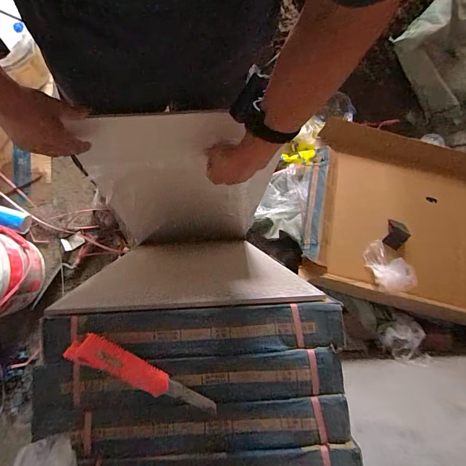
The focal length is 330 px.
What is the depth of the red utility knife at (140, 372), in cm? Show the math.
Opposite edges: (71, 343), (215, 405)
Actual size across the view ≈ 20.7 cm
Size in pixels = √((215 - 71)² + (405 - 343)²) = 157 px
Depth = focal length × actual size / size in pixels = 330 × 20.7 / 157 = 43.5 cm
